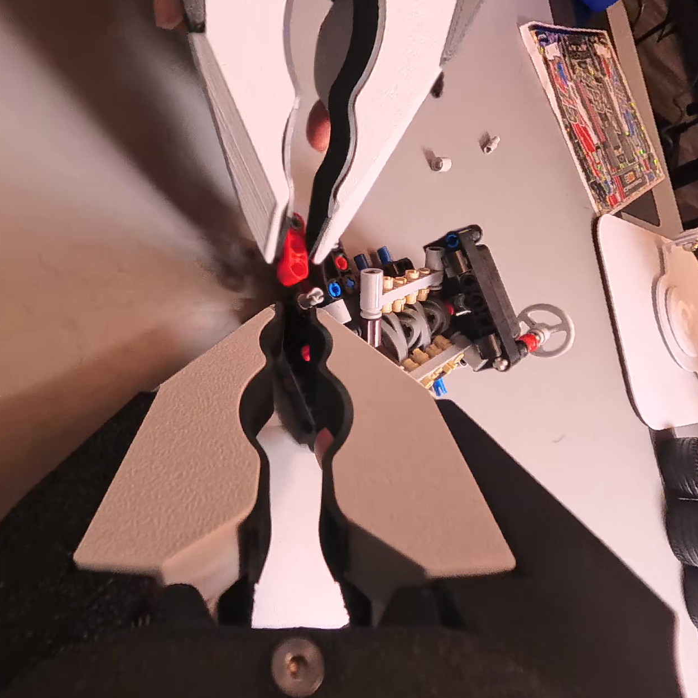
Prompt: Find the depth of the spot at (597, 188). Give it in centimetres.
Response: 38.9 centimetres

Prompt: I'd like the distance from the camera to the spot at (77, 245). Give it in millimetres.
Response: 127 millimetres

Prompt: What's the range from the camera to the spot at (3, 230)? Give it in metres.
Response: 0.115 metres

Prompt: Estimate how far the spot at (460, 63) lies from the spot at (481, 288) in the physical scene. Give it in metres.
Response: 0.202 metres

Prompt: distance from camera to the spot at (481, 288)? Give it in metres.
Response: 0.169 metres

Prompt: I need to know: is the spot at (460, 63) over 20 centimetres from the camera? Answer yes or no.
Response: Yes

